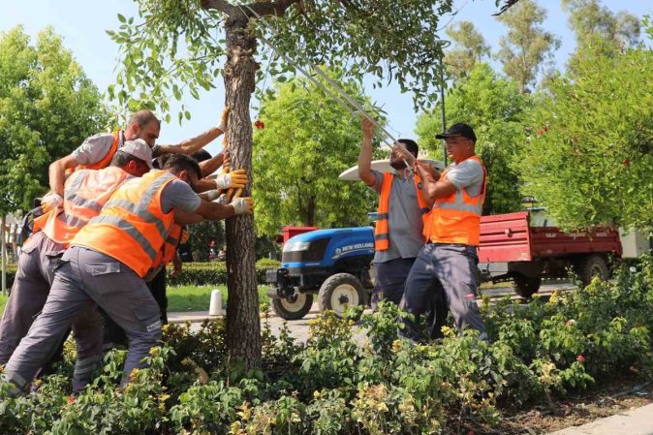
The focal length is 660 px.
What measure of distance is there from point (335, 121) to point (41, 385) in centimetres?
2369

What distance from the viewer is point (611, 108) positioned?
7.58m

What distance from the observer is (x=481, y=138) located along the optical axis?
27265mm

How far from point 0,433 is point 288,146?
979 inches

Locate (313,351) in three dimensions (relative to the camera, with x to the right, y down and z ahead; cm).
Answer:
(-9, 89, 444)

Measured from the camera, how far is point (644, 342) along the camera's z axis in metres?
5.22

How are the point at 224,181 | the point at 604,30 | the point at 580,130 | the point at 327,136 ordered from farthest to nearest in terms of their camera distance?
the point at 604,30
the point at 327,136
the point at 580,130
the point at 224,181

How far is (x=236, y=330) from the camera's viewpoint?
15.0 feet

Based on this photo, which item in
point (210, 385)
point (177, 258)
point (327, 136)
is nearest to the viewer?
point (210, 385)

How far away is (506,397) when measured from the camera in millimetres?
4524

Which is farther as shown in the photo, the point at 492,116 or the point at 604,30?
the point at 604,30

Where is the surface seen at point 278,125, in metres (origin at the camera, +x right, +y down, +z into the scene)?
(-2.03, -3.89, 27.58)

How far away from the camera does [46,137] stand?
19731 mm

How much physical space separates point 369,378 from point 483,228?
11592 millimetres

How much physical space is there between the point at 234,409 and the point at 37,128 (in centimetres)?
1871

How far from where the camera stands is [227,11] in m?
4.80

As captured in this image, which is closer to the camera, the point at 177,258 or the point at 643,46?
the point at 177,258

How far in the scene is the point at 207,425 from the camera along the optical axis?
10.7ft

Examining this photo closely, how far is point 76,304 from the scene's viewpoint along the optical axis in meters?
3.76

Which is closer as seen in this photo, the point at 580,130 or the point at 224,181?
the point at 224,181

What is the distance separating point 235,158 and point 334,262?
682 cm

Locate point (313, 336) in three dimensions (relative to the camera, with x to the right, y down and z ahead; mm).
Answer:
(-95, 850, 4731)

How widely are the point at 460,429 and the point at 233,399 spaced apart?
1407 mm
